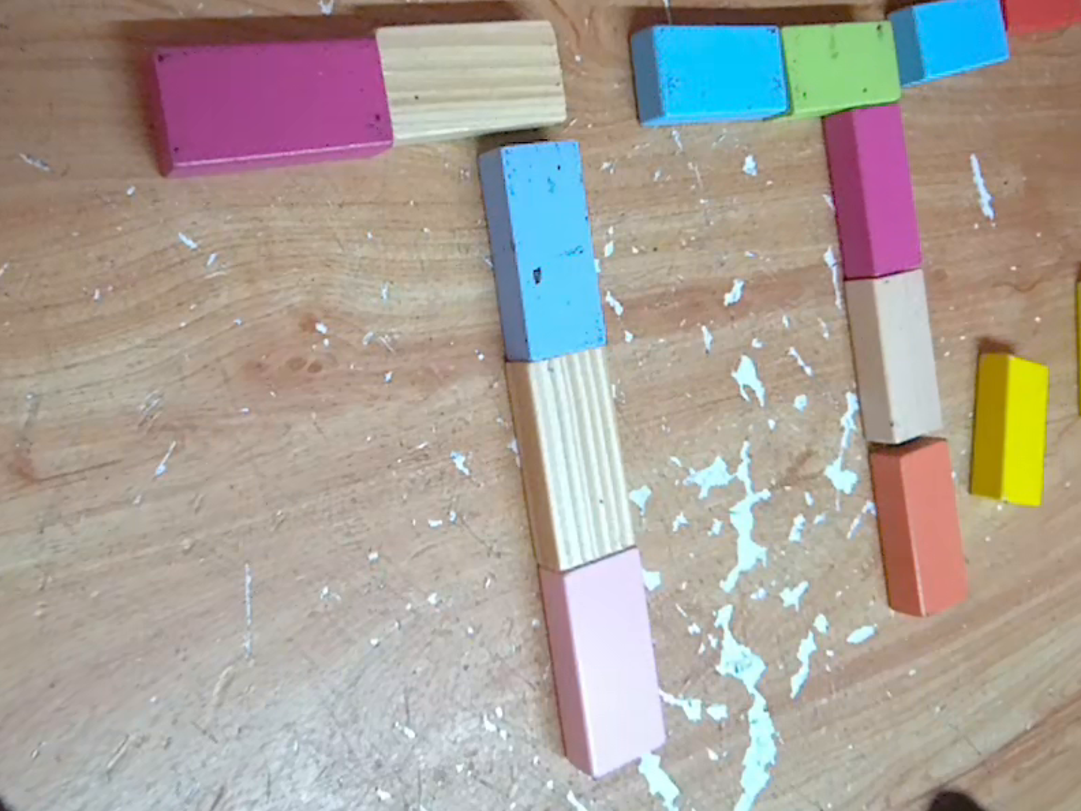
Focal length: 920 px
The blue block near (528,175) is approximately 32 millimetres in width.
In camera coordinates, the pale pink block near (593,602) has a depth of 281 millimetres.
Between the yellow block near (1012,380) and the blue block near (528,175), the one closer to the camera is the blue block.
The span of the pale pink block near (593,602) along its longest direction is 60 millimetres.
